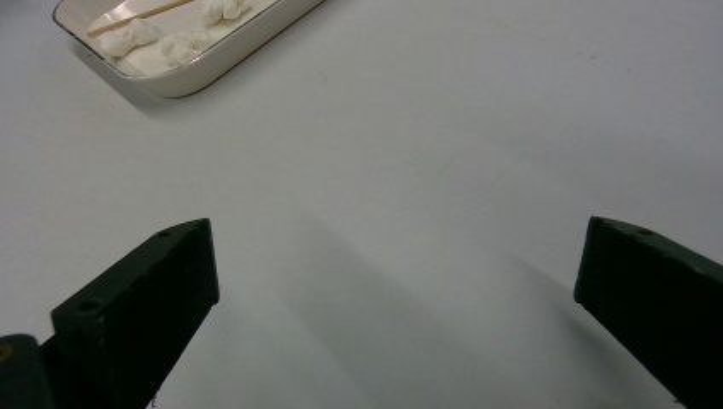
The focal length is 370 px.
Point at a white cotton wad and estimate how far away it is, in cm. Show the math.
Position in the image: (138, 33)
Edges: (103, 49), (152, 26)
Apparent span = √((152 - 103)² + (49 - 26)²) = 54 px
Real span ≈ 3.0 cm
Depth = focal length × real span / apparent span = 370 × 3.0 / 54 = 20.6 cm
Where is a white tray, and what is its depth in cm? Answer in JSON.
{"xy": [242, 34], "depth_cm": 18.2}
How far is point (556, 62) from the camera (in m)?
0.16
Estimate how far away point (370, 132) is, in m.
0.15
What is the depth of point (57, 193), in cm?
16.5
